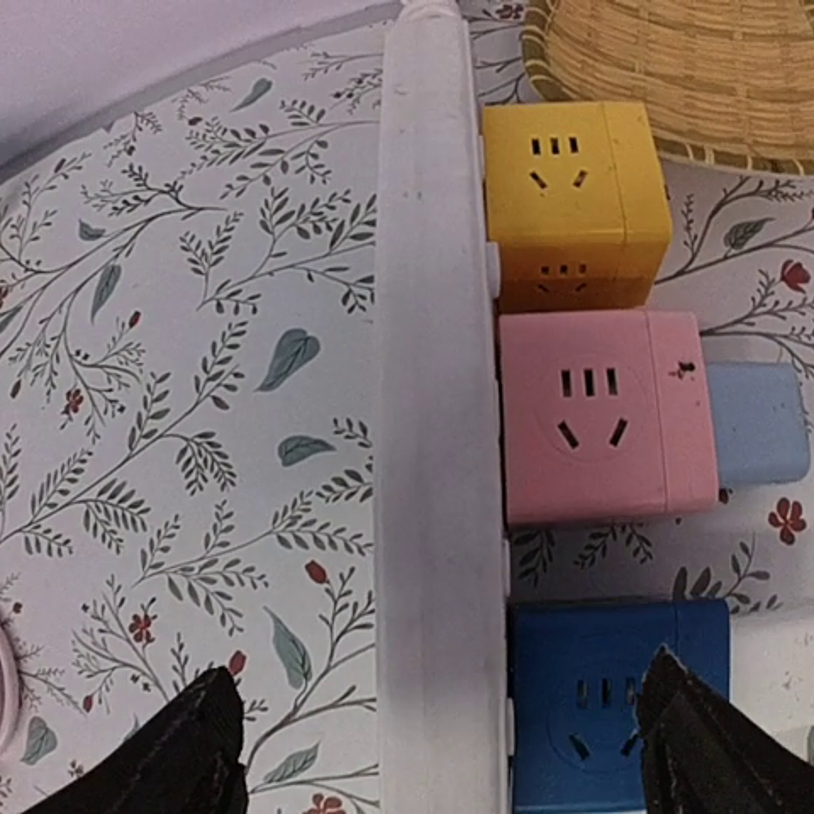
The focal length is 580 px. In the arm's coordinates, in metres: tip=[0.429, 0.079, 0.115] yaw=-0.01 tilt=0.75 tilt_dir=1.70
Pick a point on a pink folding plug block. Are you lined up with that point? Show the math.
Pink folding plug block: at (606, 397)
Where the gripper would land if lowered vertically: (455, 674)
Error right in the picture ≈ 0.041 m
Error up in the picture ≈ 0.068 m
Picture right, in the arm's axes = (cos(yaw), sin(yaw)) = (cos(-0.01), sin(-0.01)) = (1.000, -0.010)
Picture up, in the arm's axes = (-sin(yaw), cos(yaw)) = (0.010, 1.000)
Move = error right * picture right + error up * picture up = 0.041 * (1.000, -0.010) + 0.068 * (0.010, 1.000) = (0.042, 0.068) m
Goal = tip + move = (0.429, 0.079) + (0.042, 0.068) = (0.471, 0.147) m
Length of the move = sqrt(0.042^2 + 0.068^2) = 0.080 m
Lined up (within 0.02 m)? 0.080 >= 0.02, so no
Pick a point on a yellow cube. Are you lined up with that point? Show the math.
Yellow cube: at (579, 221)
Where the gripper would land if lowered vertically: (455, 674)
Error right in the picture ≈ 0.041 m
Error up in the picture ≈ 0.125 m
Picture right, in the arm's axes = (cos(yaw), sin(yaw)) = (cos(-0.01), sin(-0.01)) = (1.000, -0.010)
Picture up, in the arm's axes = (-sin(yaw), cos(yaw)) = (0.010, 1.000)
Move = error right * picture right + error up * picture up = 0.041 * (1.000, -0.010) + 0.125 * (0.010, 1.000) = (0.042, 0.125) m
Goal = tip + move = (0.429, 0.079) + (0.042, 0.125) = (0.471, 0.204) m
Length of the move = sqrt(0.042^2 + 0.125^2) = 0.132 m
Lined up (within 0.02 m)? 0.132 >= 0.02, so no
